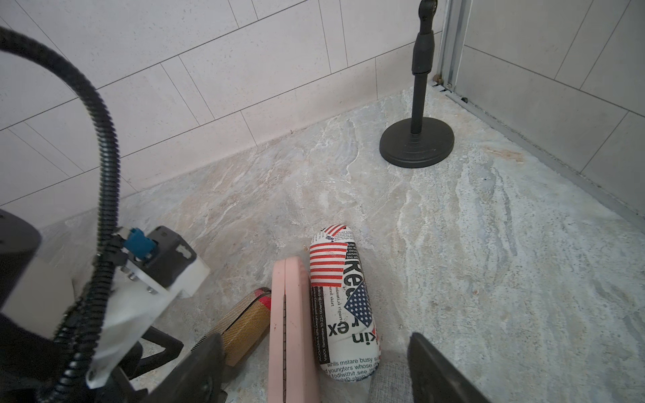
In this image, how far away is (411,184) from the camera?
34.3 centimetres

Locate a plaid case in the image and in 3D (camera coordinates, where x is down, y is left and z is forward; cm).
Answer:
(244,321), at (9.9, 6.7, 22.5)

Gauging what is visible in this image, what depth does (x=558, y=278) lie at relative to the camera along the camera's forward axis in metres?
0.225

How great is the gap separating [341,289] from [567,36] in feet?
1.394

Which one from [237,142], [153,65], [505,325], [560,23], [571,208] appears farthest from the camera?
[237,142]

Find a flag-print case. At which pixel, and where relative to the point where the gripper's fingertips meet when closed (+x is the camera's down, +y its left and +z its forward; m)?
(341,300), offset (0.031, -0.029, 0.134)

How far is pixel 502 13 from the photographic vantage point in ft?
1.202

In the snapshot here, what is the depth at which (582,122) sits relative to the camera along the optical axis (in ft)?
1.019

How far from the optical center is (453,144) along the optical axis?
1.165 feet

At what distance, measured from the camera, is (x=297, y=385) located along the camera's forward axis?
171 mm

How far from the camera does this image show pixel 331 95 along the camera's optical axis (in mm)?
516

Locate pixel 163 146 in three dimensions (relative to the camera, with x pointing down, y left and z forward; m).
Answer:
(-0.147, 0.346, 0.527)

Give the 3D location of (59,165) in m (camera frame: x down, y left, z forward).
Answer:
(-0.105, 0.578, 0.517)

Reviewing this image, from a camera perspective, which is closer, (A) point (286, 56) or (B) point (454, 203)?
(B) point (454, 203)

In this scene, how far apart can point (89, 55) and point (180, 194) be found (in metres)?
0.266

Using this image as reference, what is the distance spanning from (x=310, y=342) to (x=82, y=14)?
575 mm

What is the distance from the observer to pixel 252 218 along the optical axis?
39.3cm

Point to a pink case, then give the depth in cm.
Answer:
(290, 331), 19.3 cm

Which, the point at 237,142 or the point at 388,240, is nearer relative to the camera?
the point at 388,240

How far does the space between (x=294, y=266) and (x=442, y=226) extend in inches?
7.77
